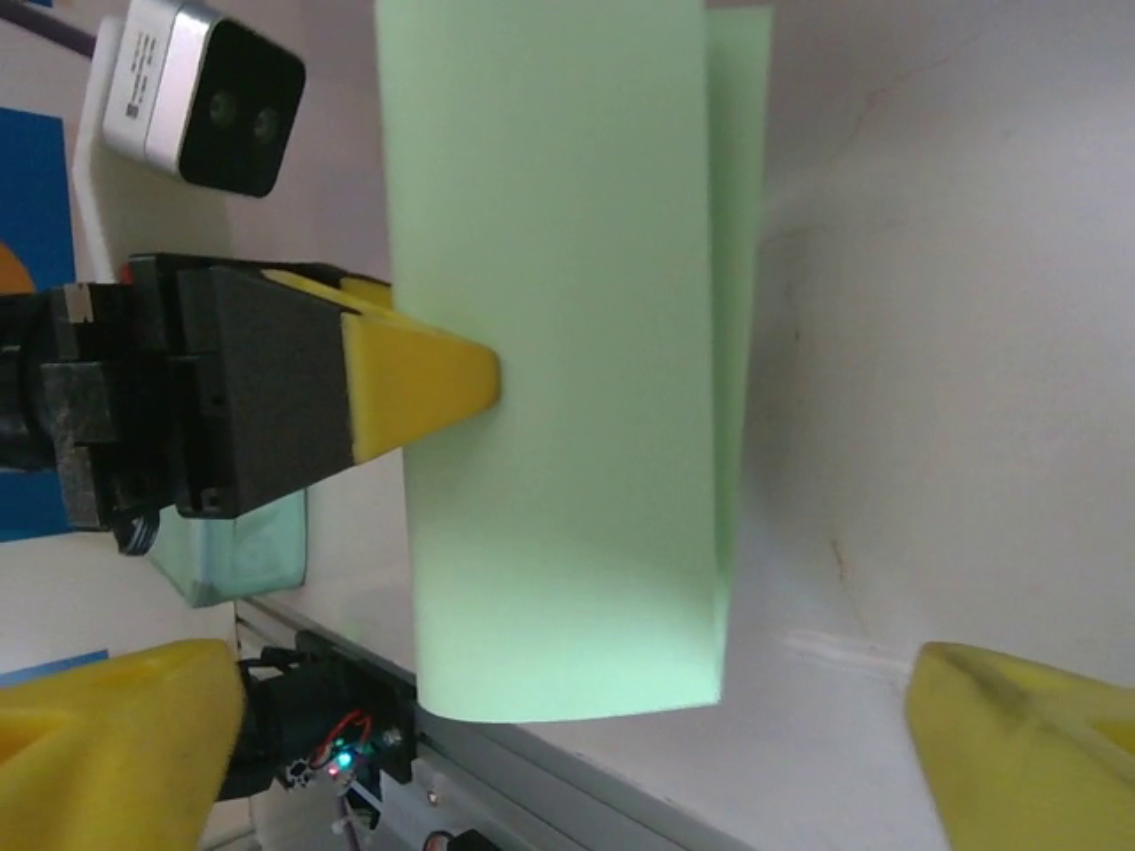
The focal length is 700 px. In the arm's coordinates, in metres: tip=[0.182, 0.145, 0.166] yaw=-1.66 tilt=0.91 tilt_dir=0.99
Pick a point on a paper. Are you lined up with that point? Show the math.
Paper: at (554, 240)
Going straight down, the gripper lands at: (985, 513)
Error right in the image ~ -0.063 m
Error up in the image ~ 0.071 m
Image right, in the arm's axes = (cos(yaw), sin(yaw)) = (cos(-1.66), sin(-1.66)) = (-0.089, -0.996)
Image up, in the arm's axes = (-sin(yaw), cos(yaw)) = (0.996, -0.089)
Move = error right * image right + error up * image up = -0.063 * (-0.089, -0.996) + 0.071 * (0.996, -0.089) = (0.076, 0.056) m
Target = tip + move = (0.182, 0.145) + (0.076, 0.056) = (0.258, 0.201) m
Distance to move = sqrt(0.076**2 + 0.056**2) = 0.094 m
Lined up (within 0.02 m)? 0.094 >= 0.02, so no
